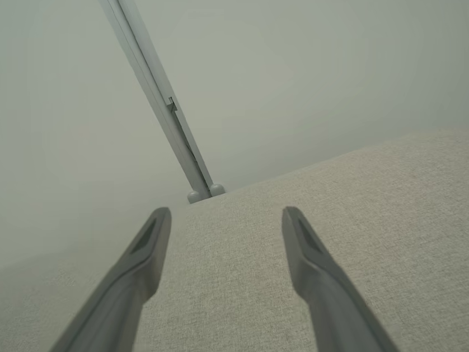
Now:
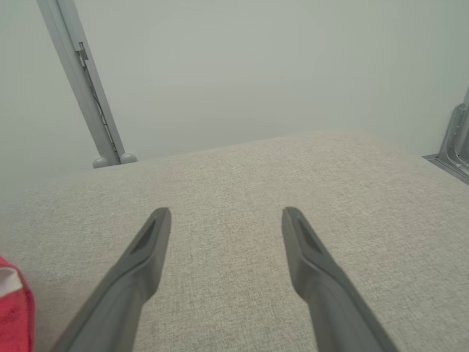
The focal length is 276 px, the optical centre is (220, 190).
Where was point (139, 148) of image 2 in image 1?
[228, 179]
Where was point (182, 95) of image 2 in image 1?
[258, 123]
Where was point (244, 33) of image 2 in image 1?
[311, 55]
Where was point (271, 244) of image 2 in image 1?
[383, 254]
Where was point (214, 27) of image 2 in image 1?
[281, 57]
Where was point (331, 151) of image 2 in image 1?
[427, 155]
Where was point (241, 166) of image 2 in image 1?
[334, 182]
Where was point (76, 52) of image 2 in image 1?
[167, 106]
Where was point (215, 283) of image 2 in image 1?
hidden
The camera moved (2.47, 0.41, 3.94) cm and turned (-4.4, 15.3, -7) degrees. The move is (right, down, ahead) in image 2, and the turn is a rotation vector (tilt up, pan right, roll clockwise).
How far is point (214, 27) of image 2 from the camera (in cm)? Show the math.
In image 1: (281, 57)
Lens distortion: small
Without the rotation = (281, 57) rotated by (4.4, -15.3, 7) degrees = (224, 39)
Disparity in y = 39 - 27 = 12 px
Pixels from centre = 39 - 190 = -151 px
Depth = (focal length · move down - pixels from centre · move ahead) / disparity = (276 · 0.41 - (-151) · 3.94) / 12 = (113.16 - (-594.94)) / 12 = 708.1 / 12 = 59.0 cm
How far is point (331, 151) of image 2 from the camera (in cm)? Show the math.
In image 1: (427, 155)
Lens distortion: small
Without the rotation = (427, 155) rotated by (4.4, -15.3, 7) degrees = (334, 158)
Disparity in y = 158 - 151 = 7 px, too small to triangulate
Estimated depth ≈ 36.7 cm
